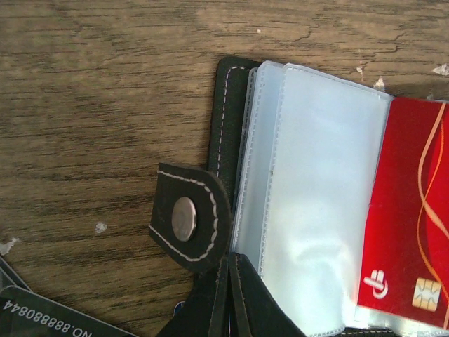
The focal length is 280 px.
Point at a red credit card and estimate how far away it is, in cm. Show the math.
Position in the image: (404, 280)
Endpoints: (402, 315), (425, 101)
Span in the image = √((425 - 402)² + (315 - 101)²) = 215 px
Actual span ≈ 8.4 cm
Depth = focal length × actual span / span in the image = 280 × 8.4 / 215 = 10.9 cm
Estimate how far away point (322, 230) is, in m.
0.104
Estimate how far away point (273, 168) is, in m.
0.097
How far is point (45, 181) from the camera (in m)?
0.086
